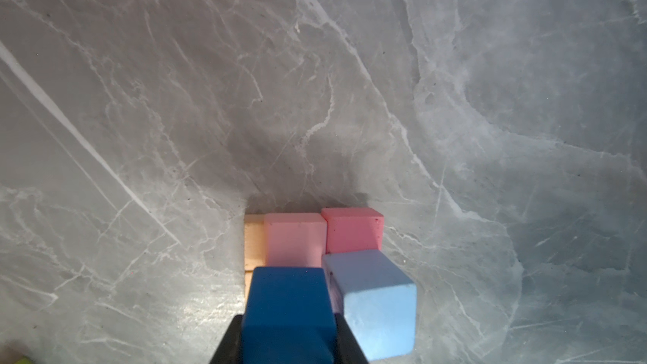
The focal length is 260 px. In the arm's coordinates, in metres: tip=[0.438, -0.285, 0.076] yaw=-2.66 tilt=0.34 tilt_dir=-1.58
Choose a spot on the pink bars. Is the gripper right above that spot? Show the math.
Pink bars: at (294, 238)
Going straight down, the gripper lands at: (286, 331)
Error right in the image ≈ 0.009 m
Error up in the image ≈ 0.022 m
Image right, in the arm's axes = (cos(yaw), sin(yaw)) = (cos(-2.66), sin(-2.66)) = (-0.886, -0.463)
Image up, in the arm's axes = (-sin(yaw), cos(yaw)) = (0.463, -0.886)
Move = error right · image right + error up · image up = 0.009 · (-0.886, -0.463) + 0.022 · (0.463, -0.886) = (0.002, -0.024) m
Target = tip + move = (0.438, -0.285) + (0.002, -0.024) = (0.440, -0.309) m
Distance to move = √(0.002² + (-0.024)²) = 0.024 m
Lined up (within 0.02 m)? 0.024 ≥ 0.02, so no
